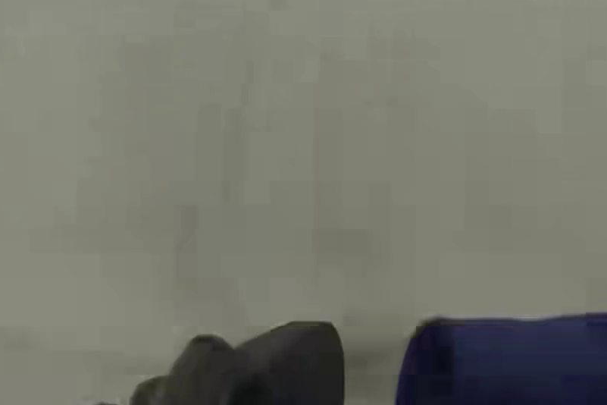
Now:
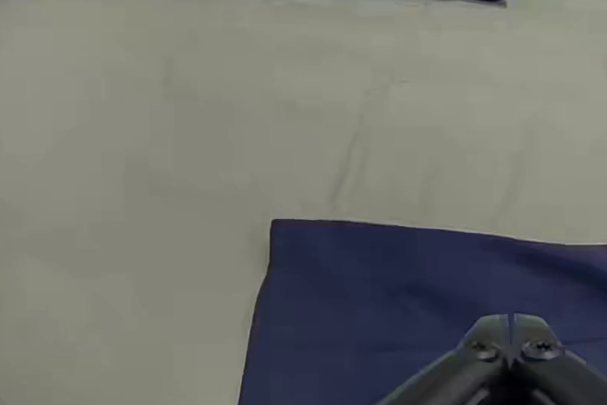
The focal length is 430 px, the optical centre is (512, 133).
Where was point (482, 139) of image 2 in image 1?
[464, 4]
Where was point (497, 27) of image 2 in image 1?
out of view
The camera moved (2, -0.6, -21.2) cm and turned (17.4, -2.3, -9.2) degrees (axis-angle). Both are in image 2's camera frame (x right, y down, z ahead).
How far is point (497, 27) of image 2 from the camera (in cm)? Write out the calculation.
Same point in image 1: out of view, so can't triangulate
Estimated depth ≈ 63.2 cm
